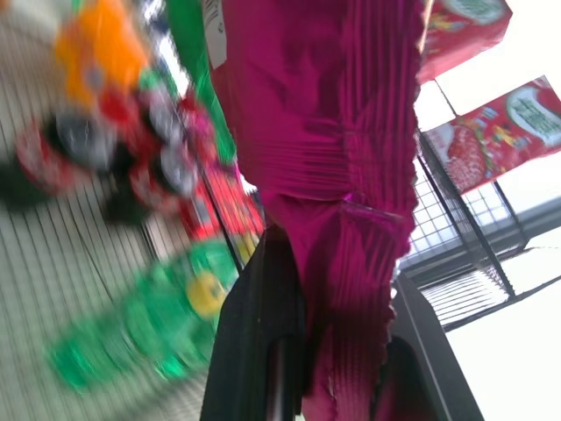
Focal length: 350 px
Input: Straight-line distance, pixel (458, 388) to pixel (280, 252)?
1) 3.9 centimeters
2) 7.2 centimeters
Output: 1
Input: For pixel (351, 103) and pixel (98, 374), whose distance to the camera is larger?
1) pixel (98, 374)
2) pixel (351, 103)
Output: 1
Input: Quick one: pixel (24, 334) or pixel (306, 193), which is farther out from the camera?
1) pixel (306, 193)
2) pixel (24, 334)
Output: 2
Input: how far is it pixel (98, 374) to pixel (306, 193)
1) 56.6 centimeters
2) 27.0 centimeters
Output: 2
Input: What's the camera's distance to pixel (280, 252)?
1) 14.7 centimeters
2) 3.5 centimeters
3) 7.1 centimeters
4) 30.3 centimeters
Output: 3
